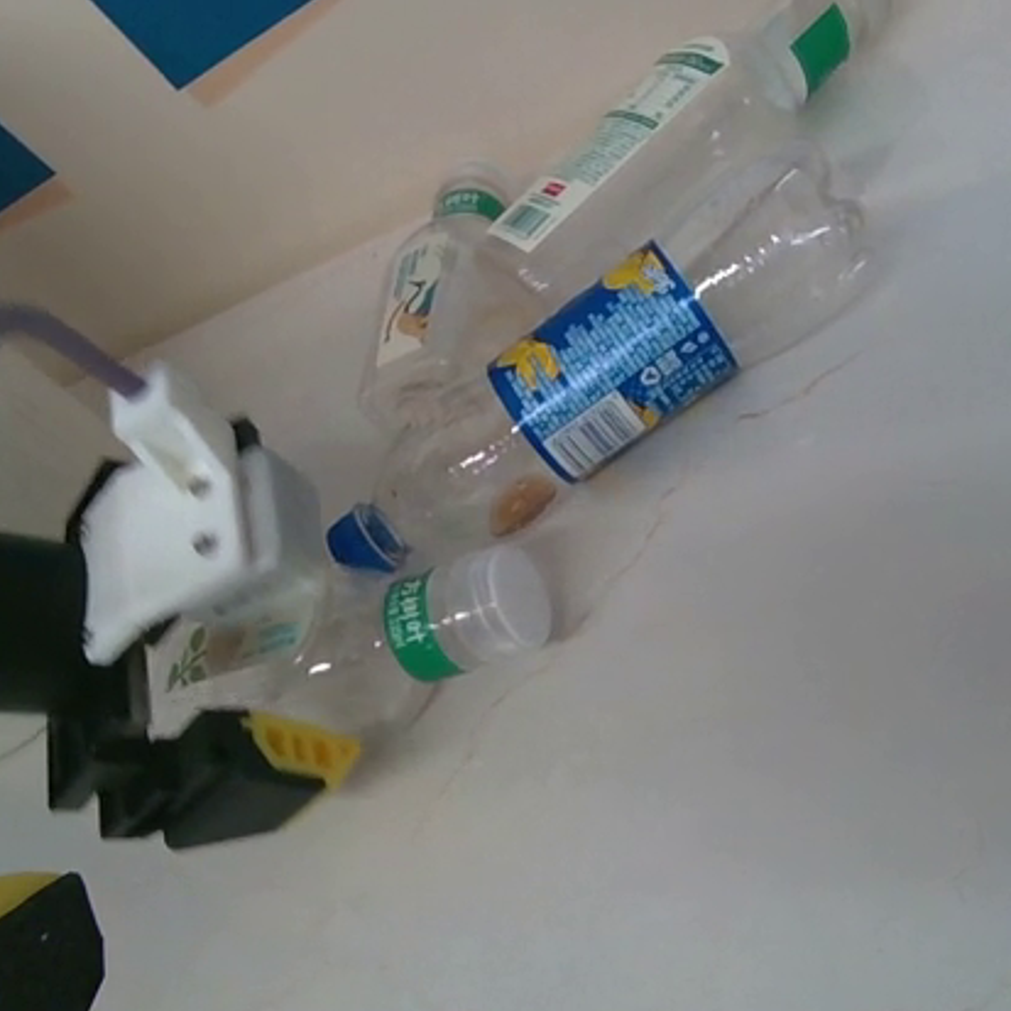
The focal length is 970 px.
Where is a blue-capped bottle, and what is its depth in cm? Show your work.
Position in the image: (764, 258)
Edges: (351, 565), (841, 198)
Size in pixels = sqrt((841 - 351)^2 + (565 - 198)^2) = 612 px
Actual size: about 22.4 cm
Distance = focal length * actual size / size in pixels = 970 * 22.4 / 612 = 35.5 cm
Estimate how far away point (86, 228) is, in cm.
64.3
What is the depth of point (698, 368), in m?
0.342
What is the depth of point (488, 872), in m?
0.322
